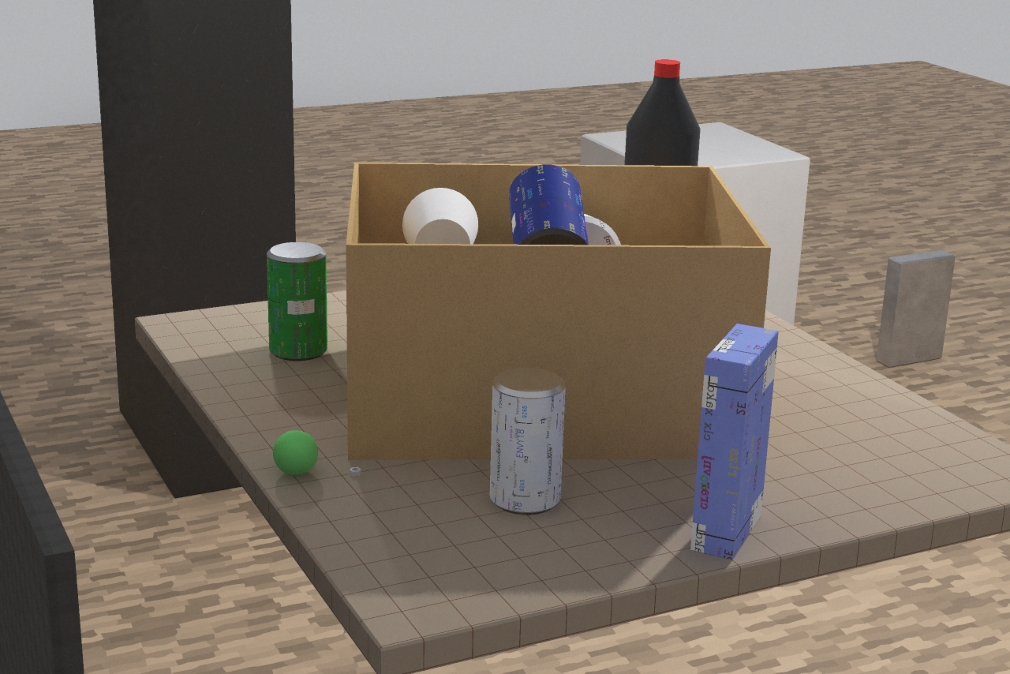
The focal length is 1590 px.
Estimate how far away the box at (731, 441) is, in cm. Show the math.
Real size ≈ 20.3 cm
Edge pixels: (721, 556), (743, 325)
Apparent size = √((743 − 721)² + (556 − 325)²) = 232 px
Depth = focal length × real size / apparent size = 1590 × 20.3 / 232 = 139.1 cm
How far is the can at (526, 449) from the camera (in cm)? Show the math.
Real size ≈ 13.3 cm
Edge pixels: (525, 514), (529, 368)
Apparent size = √((529 − 525)² + (514 − 368)²) = 146 px
Depth = focal length × real size / apparent size = 1590 × 13.3 / 146 = 144.8 cm
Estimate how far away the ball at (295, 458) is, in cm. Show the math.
Real size ≈ 4.2 cm
Edge pixels: (295, 430), (295, 474)
Apparent size = 474 − 430 = 44 px
Depth = focal length × real size / apparent size = 1590 × 4.2 / 44 = 151.8 cm
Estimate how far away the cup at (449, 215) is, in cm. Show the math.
Real size ≈ 7.7 cm
Edge pixels: (404, 215), (476, 215)
Apparent size = 476 − 404 = 72 px
Depth = focal length × real size / apparent size = 1590 × 7.7 / 72 = 170.0 cm
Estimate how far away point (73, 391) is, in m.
3.622
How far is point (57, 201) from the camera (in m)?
5.043
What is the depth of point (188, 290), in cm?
300.0
